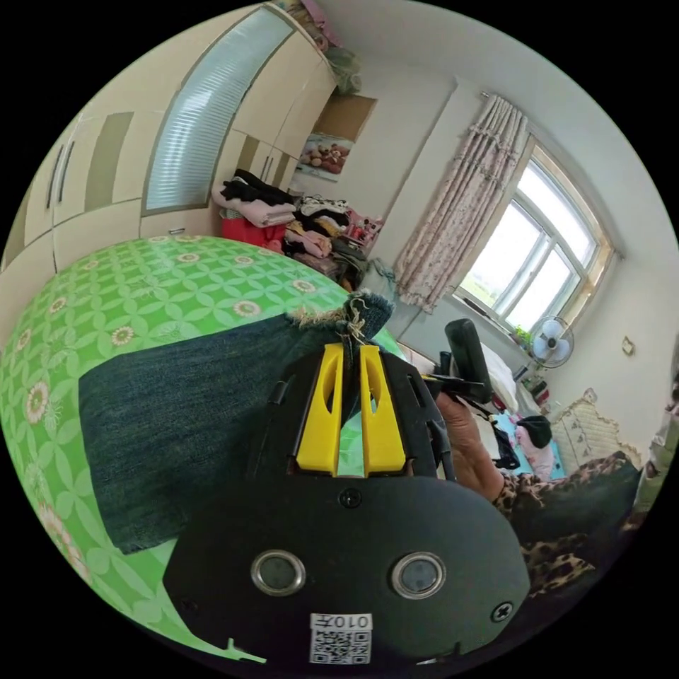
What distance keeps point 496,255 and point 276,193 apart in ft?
7.99

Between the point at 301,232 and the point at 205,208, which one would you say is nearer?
the point at 205,208

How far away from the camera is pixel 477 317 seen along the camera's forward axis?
2013mm

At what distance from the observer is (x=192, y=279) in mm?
424

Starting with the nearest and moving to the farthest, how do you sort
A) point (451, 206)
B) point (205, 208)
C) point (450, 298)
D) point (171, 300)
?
point (171, 300) → point (205, 208) → point (451, 206) → point (450, 298)

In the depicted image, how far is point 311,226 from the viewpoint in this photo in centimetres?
154.7

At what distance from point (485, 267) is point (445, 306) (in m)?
0.78

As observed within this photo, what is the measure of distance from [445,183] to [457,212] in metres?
0.31

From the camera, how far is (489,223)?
147.1 cm

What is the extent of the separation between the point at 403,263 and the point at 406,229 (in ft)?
1.19

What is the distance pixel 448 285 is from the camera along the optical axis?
1.81m

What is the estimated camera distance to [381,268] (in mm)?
1858

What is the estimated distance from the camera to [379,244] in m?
1.89

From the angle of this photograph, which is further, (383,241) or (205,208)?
(383,241)

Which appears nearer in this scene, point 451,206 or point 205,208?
point 205,208

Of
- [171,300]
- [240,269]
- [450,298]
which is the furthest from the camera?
[450,298]

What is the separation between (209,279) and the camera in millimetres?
455

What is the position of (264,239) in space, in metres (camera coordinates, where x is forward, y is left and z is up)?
(1.223, 0.551, 0.755)

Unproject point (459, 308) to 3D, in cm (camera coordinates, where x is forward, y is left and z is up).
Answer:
(201.1, -133.2, 43.8)

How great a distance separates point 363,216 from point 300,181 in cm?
82.2

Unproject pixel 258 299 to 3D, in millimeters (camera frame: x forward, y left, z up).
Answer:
(479, 216, 121)

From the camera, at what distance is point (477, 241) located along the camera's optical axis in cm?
155.4

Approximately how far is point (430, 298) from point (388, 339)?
62.28 inches
